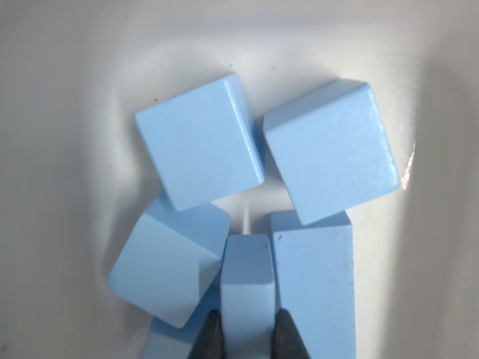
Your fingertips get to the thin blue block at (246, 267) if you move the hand 0.1cm left, 2.2cm up and 0.0cm forward.
